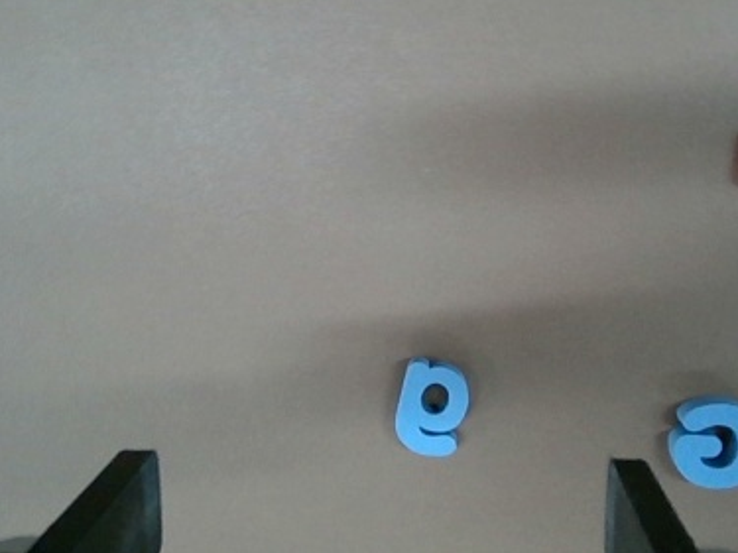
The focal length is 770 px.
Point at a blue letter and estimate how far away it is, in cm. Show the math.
Pixel: (428, 426)
Edges: (420, 454), (443, 364)
Size in the image = sqrt((443 - 420)^2 + (454 - 364)^2) = 93 px
True size ≈ 3.3 cm
Depth = focal length * true size / size in the image = 770 * 3.3 / 93 = 27.3 cm
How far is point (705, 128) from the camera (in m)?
0.261
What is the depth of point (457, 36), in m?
0.260
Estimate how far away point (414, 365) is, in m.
0.266
